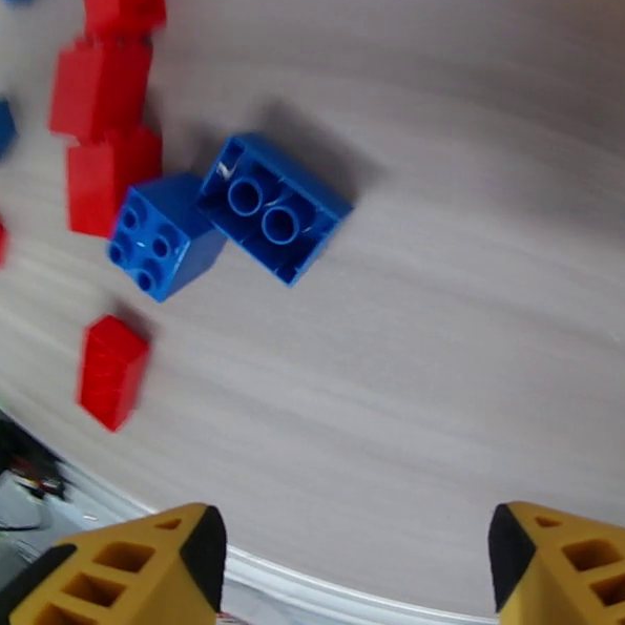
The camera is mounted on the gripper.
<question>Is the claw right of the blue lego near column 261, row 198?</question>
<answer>yes</answer>
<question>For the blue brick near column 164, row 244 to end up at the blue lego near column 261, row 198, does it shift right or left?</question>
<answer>right</answer>
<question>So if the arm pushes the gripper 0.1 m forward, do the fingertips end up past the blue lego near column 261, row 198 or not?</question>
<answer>yes</answer>
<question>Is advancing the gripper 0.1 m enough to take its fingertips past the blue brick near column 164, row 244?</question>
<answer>yes</answer>
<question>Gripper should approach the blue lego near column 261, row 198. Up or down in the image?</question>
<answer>up</answer>
